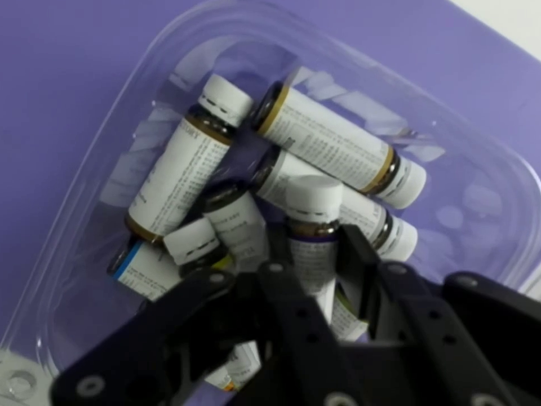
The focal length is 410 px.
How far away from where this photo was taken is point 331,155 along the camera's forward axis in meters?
0.18

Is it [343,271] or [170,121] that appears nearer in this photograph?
[343,271]

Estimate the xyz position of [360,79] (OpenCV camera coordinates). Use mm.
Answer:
(40, -56, 191)

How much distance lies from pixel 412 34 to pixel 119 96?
0.13 metres

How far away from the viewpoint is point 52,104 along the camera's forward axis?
7.23 inches

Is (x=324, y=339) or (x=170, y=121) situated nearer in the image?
(x=324, y=339)

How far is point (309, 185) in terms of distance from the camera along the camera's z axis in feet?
0.52

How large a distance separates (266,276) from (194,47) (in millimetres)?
113

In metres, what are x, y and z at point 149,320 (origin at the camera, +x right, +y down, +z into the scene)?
(-0.030, 0.029, 0.099)

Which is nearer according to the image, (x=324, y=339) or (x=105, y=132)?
(x=324, y=339)

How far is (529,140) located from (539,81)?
0.03 meters

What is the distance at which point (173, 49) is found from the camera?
18.1cm

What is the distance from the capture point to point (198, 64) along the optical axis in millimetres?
184

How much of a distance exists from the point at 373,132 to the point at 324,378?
141 millimetres

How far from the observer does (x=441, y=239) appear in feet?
0.71

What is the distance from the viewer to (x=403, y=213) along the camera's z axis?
211 mm

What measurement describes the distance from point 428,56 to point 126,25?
0.13 meters

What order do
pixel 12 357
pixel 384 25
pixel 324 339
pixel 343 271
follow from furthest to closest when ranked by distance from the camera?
pixel 12 357 > pixel 384 25 > pixel 343 271 > pixel 324 339

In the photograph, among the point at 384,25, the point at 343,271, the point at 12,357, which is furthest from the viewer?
the point at 12,357

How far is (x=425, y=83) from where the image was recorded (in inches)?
7.64

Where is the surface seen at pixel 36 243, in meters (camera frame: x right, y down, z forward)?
(-0.119, 0.021, 0.202)

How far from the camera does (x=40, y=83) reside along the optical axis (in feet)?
0.59

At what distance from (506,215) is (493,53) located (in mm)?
78
